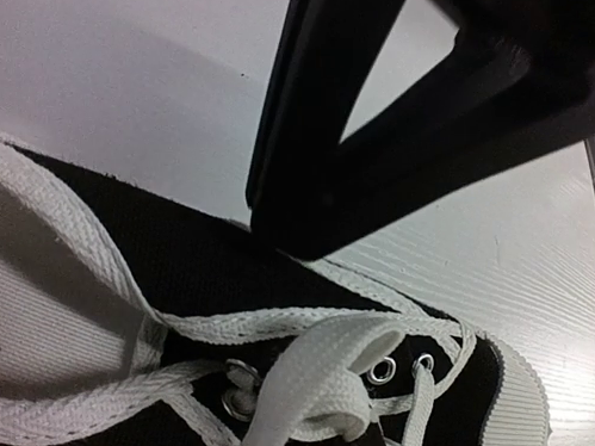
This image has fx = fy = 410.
| the sneaker from gripper fingertips | 29 mm |
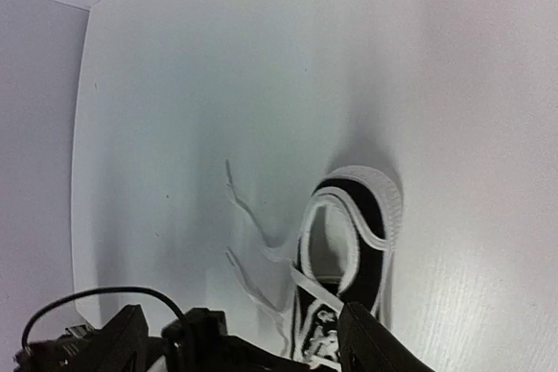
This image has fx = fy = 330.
| the shoe near (350, 228) from gripper fingertips | 131 mm |
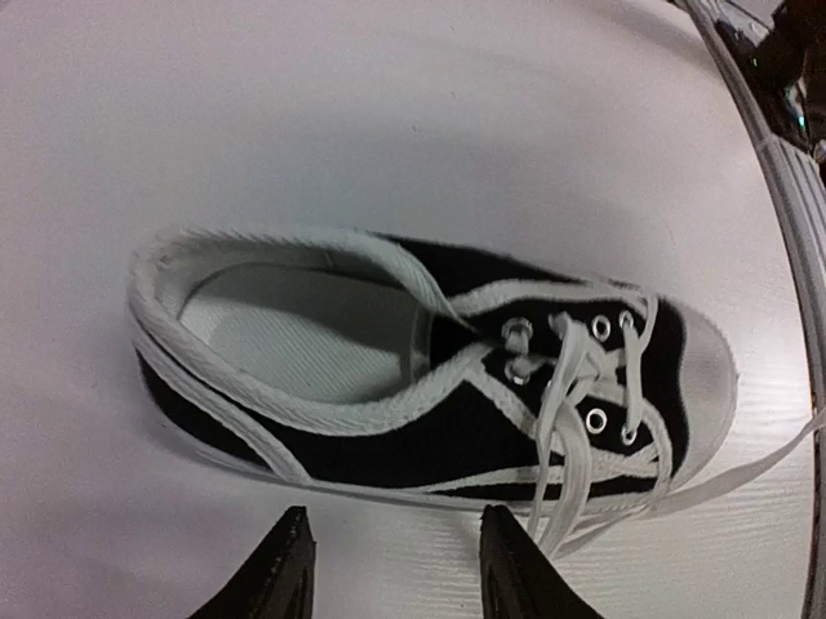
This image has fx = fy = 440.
| the shoe near (363, 364) from gripper fingertips | 62 mm |
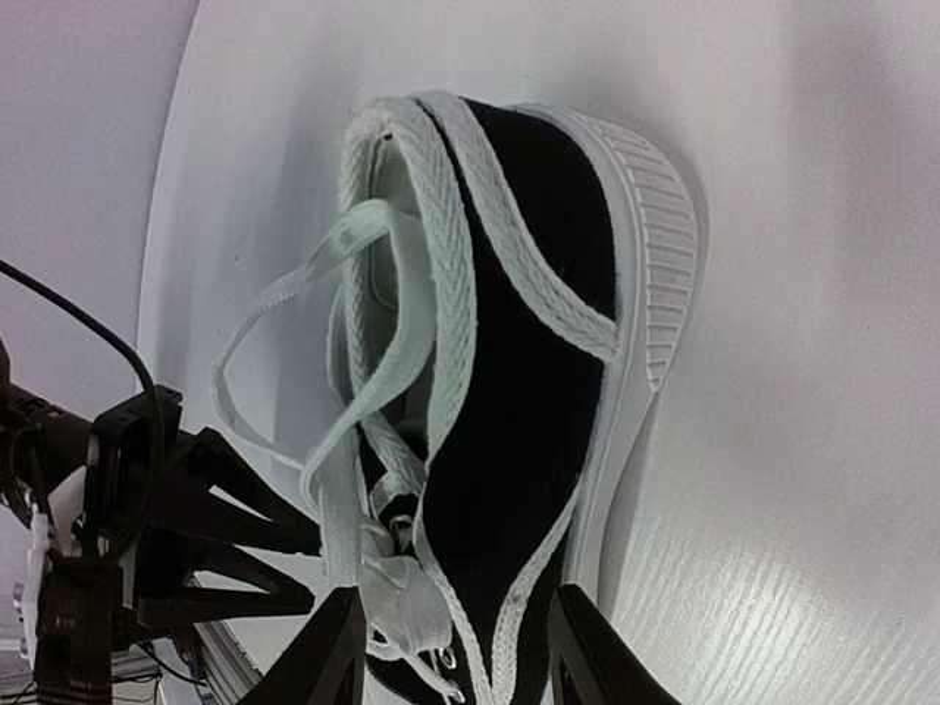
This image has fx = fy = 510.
| the white sole from gripper fingertips | 93 mm |
